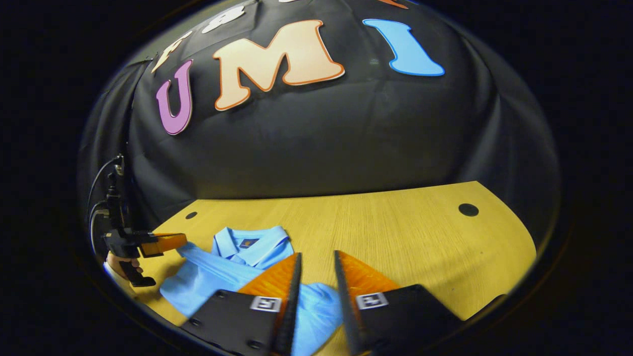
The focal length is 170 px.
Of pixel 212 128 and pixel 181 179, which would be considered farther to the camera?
pixel 181 179

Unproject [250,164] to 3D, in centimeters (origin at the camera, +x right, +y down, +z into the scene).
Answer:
(-19.4, -4.6, 44.6)

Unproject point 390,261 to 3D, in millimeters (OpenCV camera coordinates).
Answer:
(115, 146, 202)

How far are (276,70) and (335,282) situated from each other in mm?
512

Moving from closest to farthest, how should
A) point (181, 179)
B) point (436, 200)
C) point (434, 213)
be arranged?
point (434, 213), point (436, 200), point (181, 179)

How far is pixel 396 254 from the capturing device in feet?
0.692

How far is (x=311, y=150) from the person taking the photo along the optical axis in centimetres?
40.1

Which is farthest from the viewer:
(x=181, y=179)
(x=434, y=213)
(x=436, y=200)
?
(x=181, y=179)

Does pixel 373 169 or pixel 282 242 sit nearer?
pixel 282 242

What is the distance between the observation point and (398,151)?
36.6cm

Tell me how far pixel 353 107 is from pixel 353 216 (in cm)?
28.3

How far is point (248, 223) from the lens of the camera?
38.1 centimetres

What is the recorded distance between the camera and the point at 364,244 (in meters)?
0.253

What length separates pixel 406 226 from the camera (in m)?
0.268

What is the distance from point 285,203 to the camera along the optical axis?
17.92 inches

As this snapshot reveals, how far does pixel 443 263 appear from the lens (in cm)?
15.5

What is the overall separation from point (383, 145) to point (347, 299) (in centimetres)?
37.6

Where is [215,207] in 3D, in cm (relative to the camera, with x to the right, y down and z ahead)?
(-36.9, 11.7, 49.9)

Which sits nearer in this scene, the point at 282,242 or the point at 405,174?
the point at 282,242

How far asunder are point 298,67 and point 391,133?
0.970 ft

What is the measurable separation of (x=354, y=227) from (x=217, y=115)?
19.60 inches

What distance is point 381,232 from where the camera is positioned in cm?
27.3

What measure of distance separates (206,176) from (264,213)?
289 millimetres
